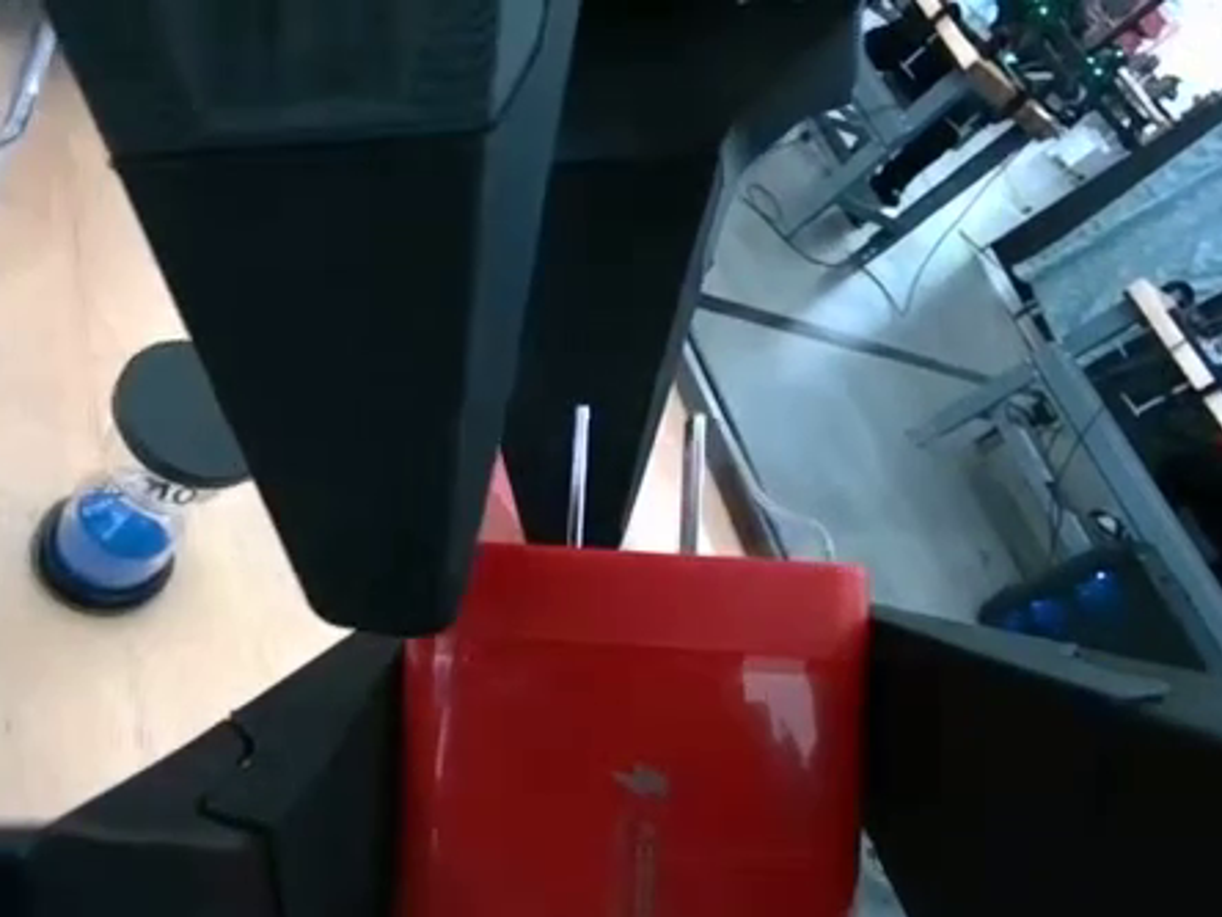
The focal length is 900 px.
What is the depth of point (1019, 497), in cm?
339.8
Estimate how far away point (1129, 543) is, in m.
2.581
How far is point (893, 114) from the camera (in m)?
3.066
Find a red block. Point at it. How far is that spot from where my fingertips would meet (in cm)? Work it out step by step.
Where the fingertips would meet: at (628, 646), depth ≈ 10.9 cm
Red block: at (634, 698), depth ≈ 8.3 cm
Ahead = object depth - fingertip depth = 8.3 - 10.9 = -2.6 cm
Right of the fingertips ≈ -0.2 cm
Down from the fingertips ≈ 0.1 cm
Straight-line distance = √(ahead² + right² + down²) = √((-2.6)² + (-0.2)² + 0.1²) = 2.6 cm
